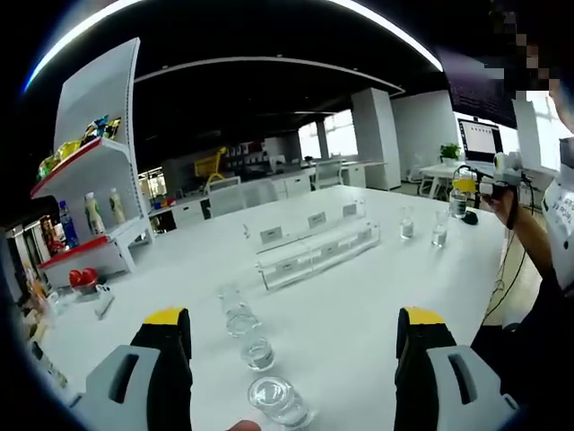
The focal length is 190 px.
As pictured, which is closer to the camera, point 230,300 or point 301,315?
point 230,300

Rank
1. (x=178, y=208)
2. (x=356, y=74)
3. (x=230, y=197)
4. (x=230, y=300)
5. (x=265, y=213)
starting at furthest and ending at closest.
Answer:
1. (x=356, y=74)
2. (x=178, y=208)
3. (x=230, y=197)
4. (x=265, y=213)
5. (x=230, y=300)

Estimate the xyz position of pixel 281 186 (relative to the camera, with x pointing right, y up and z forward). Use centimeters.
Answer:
(-16.7, 46.5, 266.8)

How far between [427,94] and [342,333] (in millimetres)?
5623

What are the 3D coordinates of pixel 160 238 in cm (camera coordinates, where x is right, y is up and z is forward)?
(-74.2, -10.8, 87.8)

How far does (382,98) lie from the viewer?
3555 mm

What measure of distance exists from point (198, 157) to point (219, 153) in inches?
106.43

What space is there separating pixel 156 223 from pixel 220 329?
11.008 feet

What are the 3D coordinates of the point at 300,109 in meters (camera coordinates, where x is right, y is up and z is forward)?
(0.229, 3.136, 4.827)

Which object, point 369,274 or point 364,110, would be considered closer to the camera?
point 369,274

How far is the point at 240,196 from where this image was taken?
1.22 metres

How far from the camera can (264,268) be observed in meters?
0.39

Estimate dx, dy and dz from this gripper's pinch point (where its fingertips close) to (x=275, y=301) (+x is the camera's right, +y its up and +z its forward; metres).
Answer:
(-0.031, -0.111, 0.226)

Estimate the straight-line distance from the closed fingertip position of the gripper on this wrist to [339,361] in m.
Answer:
0.18

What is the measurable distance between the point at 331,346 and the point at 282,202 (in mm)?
992

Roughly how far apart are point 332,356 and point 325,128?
6055 mm

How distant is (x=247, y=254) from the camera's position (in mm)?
564

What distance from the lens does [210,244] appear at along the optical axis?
69.2 centimetres

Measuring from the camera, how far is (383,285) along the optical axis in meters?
0.33

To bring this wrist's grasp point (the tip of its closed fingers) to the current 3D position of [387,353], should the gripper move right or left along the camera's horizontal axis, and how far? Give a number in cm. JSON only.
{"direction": "right", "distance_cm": 13.4}

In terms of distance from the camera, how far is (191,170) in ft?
14.70

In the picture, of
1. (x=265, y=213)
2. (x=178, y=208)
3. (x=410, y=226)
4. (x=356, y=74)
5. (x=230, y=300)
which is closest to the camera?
(x=230, y=300)

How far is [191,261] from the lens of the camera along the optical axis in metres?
0.56

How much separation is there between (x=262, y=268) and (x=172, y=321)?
12.61 inches

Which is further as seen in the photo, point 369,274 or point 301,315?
point 369,274

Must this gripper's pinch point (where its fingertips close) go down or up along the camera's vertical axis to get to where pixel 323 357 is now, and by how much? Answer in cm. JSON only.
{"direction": "down", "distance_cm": 14.4}

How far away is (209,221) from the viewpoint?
3.422 feet
